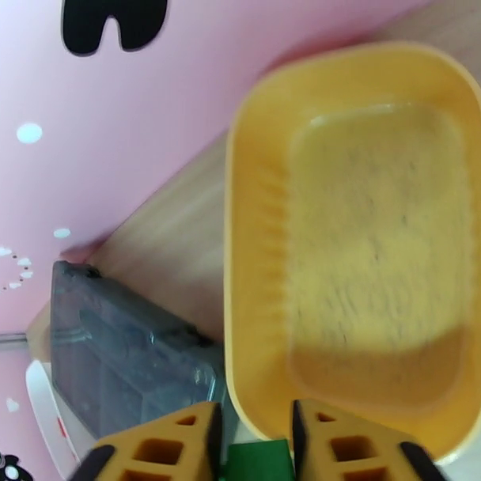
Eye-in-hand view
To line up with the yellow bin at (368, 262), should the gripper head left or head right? right
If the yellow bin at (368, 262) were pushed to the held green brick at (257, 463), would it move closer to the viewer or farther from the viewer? closer
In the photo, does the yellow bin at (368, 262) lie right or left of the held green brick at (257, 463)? right
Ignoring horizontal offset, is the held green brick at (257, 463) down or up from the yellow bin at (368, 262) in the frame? down
